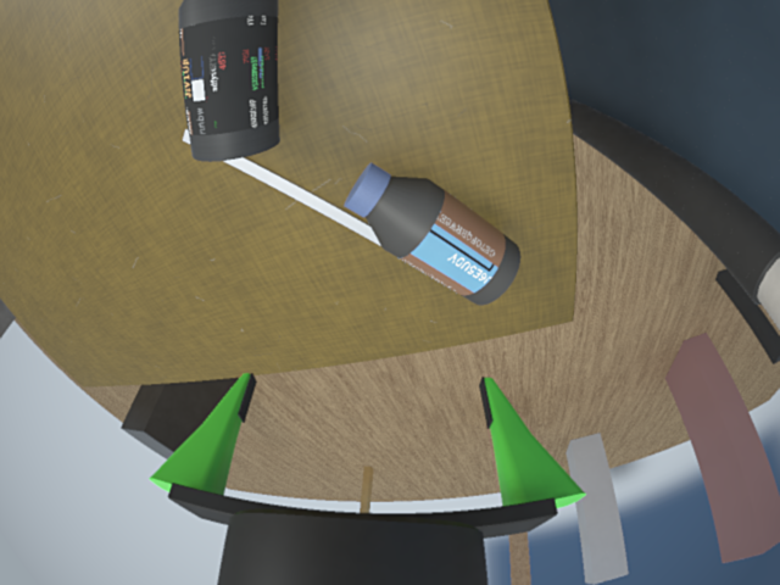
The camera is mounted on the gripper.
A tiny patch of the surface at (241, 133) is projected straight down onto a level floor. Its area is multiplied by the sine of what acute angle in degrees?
About 54°.
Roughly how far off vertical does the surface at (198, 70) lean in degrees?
About 82°.
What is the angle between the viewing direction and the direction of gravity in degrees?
About 42°.
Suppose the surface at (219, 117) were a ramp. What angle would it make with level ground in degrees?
About 14°.
